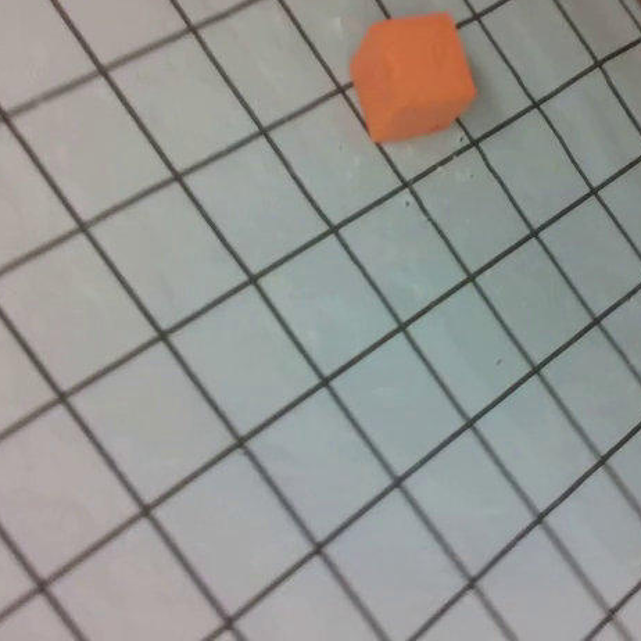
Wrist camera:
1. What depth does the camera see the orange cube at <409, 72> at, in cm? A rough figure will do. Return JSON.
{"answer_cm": 33}
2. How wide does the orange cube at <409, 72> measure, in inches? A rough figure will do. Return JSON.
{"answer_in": 2}
